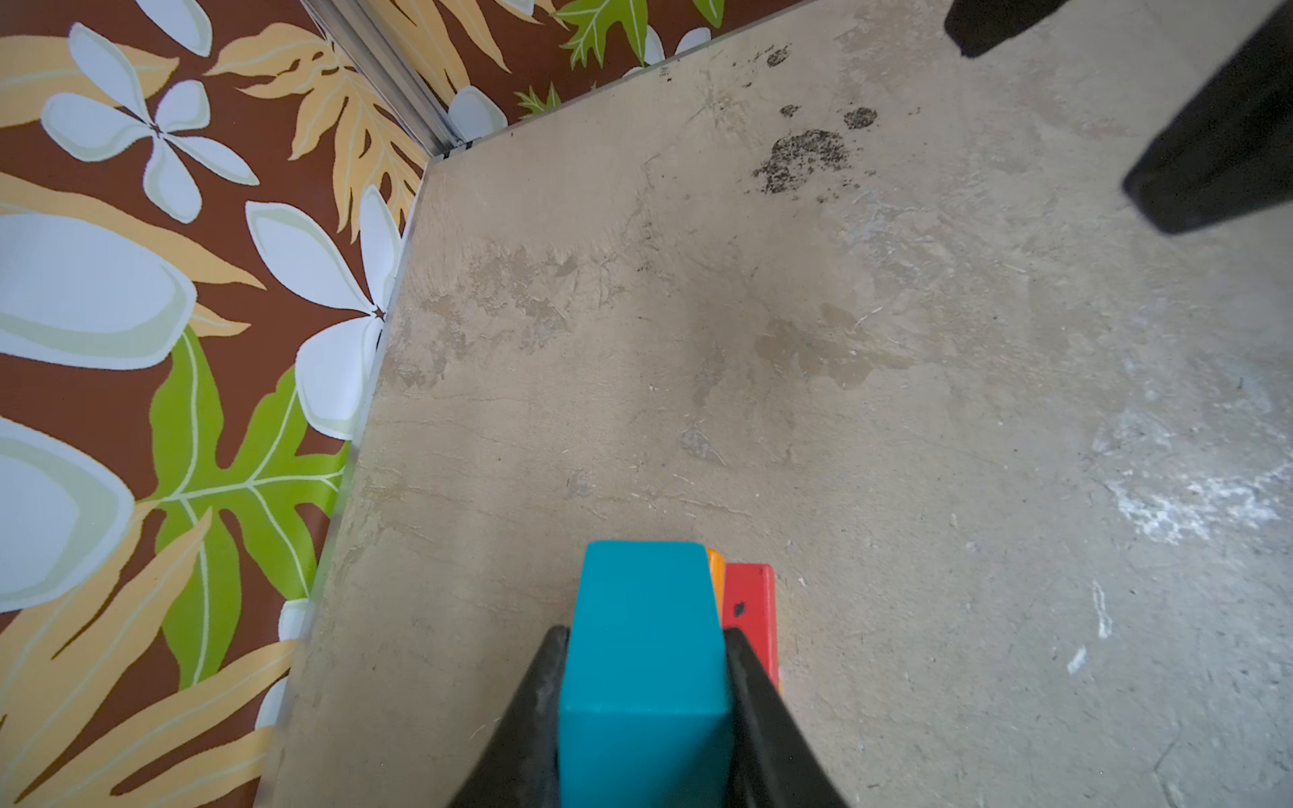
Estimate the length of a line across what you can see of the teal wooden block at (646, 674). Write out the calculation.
True span ≈ 2.8 cm
Opposite edges: (564, 674), (726, 674)
Apparent span = 726 - 564 = 162 px
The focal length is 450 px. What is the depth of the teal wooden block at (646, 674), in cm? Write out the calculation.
Depth = focal length × true span / apparent span = 450 × 2.8 / 162 = 7.8 cm
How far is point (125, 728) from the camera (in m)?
0.227
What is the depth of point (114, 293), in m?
0.249
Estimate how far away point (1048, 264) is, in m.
0.214
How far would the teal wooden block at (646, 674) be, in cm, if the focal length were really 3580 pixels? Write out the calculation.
Depth = focal length × true span / apparent span = 3580 × 2.8 / 162 = 61.9 cm
